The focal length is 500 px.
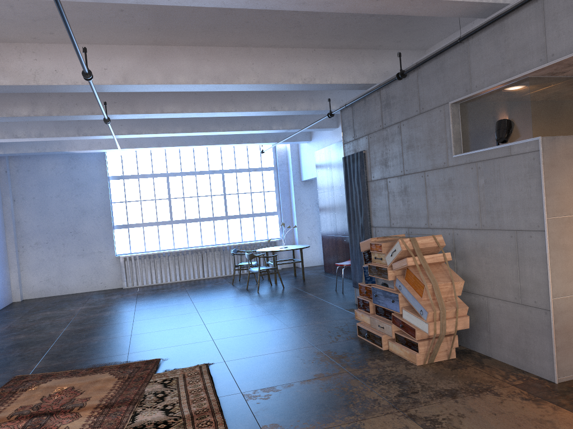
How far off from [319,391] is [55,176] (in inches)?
427

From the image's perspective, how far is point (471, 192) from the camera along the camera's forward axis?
518 centimetres

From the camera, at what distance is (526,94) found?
4.47m

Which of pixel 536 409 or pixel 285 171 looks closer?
pixel 536 409

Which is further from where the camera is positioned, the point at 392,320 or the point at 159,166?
the point at 159,166

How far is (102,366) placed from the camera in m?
5.98

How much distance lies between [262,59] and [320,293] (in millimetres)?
4761

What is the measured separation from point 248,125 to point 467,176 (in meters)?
6.38

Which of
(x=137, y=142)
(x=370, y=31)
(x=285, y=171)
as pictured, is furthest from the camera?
(x=285, y=171)

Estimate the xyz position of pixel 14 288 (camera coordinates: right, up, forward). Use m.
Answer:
(-7.24, -1.56, 12.24)

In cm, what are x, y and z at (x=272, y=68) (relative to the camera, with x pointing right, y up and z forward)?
(-49, 218, 689)

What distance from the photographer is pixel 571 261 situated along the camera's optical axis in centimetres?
434

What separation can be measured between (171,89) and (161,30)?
0.93 metres

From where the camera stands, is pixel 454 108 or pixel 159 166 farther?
pixel 159 166

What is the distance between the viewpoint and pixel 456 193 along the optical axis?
5.44 m

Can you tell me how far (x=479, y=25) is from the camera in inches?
190

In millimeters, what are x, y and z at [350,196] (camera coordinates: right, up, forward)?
(702, 471, 8207)

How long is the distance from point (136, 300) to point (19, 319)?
7.27 feet

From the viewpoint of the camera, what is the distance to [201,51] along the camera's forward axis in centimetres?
659

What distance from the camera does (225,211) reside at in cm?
1417

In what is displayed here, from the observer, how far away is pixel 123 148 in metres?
11.7

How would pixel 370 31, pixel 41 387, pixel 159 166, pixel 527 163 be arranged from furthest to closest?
pixel 159 166 → pixel 370 31 → pixel 41 387 → pixel 527 163

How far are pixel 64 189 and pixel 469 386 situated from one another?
11.6 m
